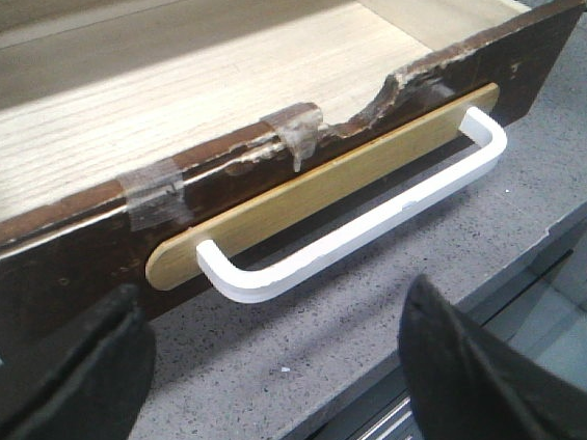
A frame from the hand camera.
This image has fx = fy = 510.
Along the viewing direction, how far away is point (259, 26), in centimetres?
36.9 centimetres

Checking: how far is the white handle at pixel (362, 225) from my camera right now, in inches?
8.1 inches

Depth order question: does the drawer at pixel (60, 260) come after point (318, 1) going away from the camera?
No

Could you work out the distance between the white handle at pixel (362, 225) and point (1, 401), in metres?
0.155 metres

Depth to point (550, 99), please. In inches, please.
20.1 inches

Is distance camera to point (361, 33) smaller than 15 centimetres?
No

